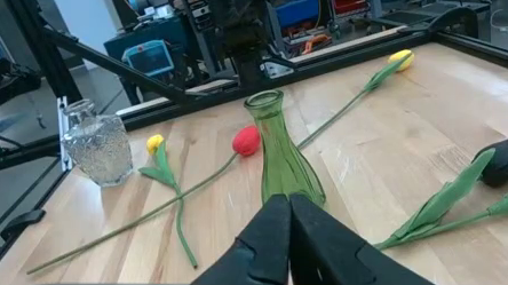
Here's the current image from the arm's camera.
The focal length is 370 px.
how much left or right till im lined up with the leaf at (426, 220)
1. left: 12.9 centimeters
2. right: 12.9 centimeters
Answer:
2
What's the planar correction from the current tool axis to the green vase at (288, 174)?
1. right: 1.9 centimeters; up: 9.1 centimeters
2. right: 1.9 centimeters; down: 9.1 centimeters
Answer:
2
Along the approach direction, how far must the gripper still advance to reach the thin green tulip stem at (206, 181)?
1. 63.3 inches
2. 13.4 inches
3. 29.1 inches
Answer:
2
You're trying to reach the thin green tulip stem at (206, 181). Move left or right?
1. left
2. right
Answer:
1
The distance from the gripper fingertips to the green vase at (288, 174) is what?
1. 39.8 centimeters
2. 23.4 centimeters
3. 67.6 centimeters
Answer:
2
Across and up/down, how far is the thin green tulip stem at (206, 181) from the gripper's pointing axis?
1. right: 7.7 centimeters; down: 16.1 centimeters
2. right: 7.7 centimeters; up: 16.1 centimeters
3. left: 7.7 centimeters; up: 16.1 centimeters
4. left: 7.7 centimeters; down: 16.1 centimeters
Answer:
4
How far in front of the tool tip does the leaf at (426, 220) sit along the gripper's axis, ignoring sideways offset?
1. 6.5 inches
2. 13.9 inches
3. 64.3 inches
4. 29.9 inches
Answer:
1
